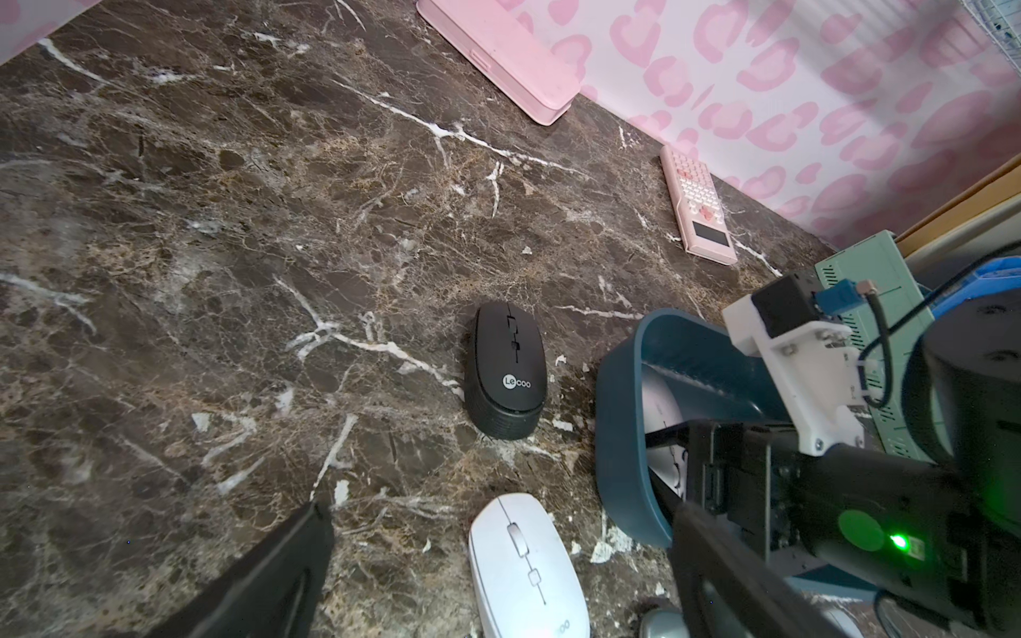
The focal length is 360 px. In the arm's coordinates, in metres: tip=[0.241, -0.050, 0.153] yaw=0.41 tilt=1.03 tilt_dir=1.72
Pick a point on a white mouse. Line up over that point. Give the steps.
White mouse: pixel (522, 570)
Spot straight below the gripper: (404, 526)
Gap right in the image ≈ 0.064 m
Gap up in the image ≈ -0.020 m
Image right, in the arm's axes = (cos(yaw), sin(yaw)) = (cos(0.41), sin(0.41)) = (0.917, 0.399)
Image up, in the arm's axes = (-sin(yaw), cos(yaw)) = (-0.399, 0.917)
Move = gap right × image right + gap up × image up = 0.064 × (0.917, 0.399) + (-0.020) × (-0.399, 0.917) = (0.067, 0.007) m
Goal = tip + move = (0.241, -0.050) + (0.067, 0.007) = (0.308, -0.043) m
Length of the move = √(0.067² + 0.007²) = 0.067 m
Lined up to begin with (within 0.02 m)? 0.067 ≥ 0.02, so no
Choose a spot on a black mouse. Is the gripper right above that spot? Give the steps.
Black mouse: pixel (505, 370)
Spot straight below the gripper: (404, 526)
Gap right in the image ≈ 0.050 m
Gap up in the image ≈ 0.086 m
Image right, in the arm's axes = (cos(yaw), sin(yaw)) = (cos(0.41), sin(0.41)) = (0.917, 0.399)
Image up, in the arm's axes = (-sin(yaw), cos(yaw)) = (-0.399, 0.917)
Move = gap right × image right + gap up × image up = 0.050 × (0.917, 0.399) + 0.086 × (-0.399, 0.917) = (0.012, 0.099) m
Goal = tip + move = (0.241, -0.050) + (0.012, 0.099) = (0.253, 0.049) m
Length of the move = √(0.012² + 0.099²) = 0.100 m
Lined up (within 0.02 m)? 0.100 ≥ 0.02, so no
